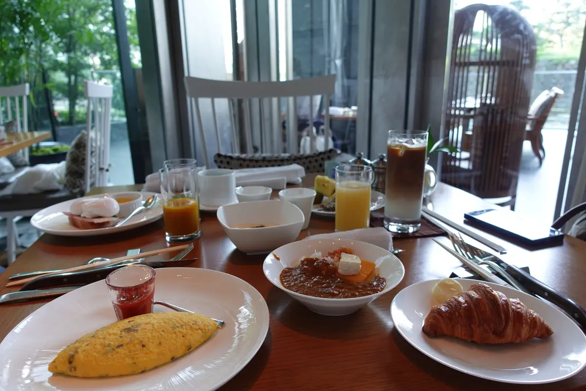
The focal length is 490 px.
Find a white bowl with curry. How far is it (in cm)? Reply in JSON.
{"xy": [333, 273], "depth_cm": 57.9}
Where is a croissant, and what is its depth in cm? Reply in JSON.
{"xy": [486, 317], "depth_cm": 47.7}
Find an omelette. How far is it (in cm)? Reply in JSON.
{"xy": [134, 344], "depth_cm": 46.5}
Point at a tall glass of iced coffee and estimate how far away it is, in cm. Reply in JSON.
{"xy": [404, 179], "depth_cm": 77.3}
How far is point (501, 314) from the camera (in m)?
0.476
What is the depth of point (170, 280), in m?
0.608
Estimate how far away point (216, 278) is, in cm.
59.5
